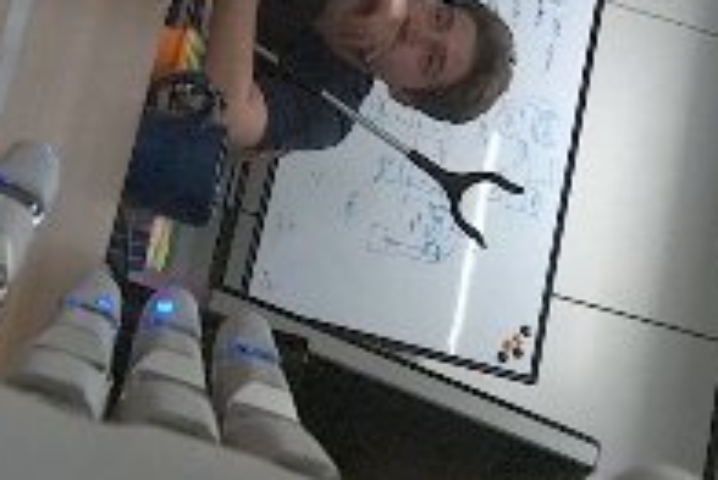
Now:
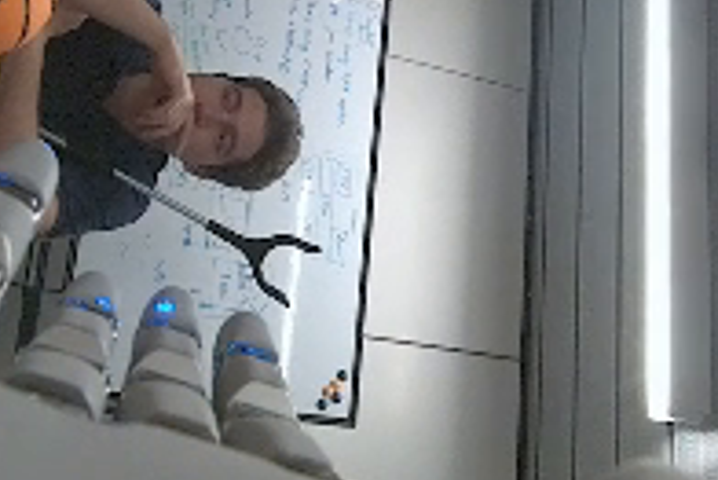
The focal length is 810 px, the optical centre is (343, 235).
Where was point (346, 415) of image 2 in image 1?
[528, 372]
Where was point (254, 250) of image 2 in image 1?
[454, 186]
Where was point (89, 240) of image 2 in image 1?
[289, 162]
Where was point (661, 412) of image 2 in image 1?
out of view
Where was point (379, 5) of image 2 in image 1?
out of view
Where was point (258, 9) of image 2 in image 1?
out of view
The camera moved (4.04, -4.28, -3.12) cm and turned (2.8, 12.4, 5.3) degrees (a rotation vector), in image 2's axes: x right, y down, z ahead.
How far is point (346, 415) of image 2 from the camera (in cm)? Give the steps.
Match in image 1: (528, 372)
Lens distortion: small, but non-square pixels can throw off triangulation
Depth ~ 220.7 cm
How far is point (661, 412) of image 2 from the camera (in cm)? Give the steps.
Match in image 1: out of view, so can't triangulate
Depth ~ 190.4 cm
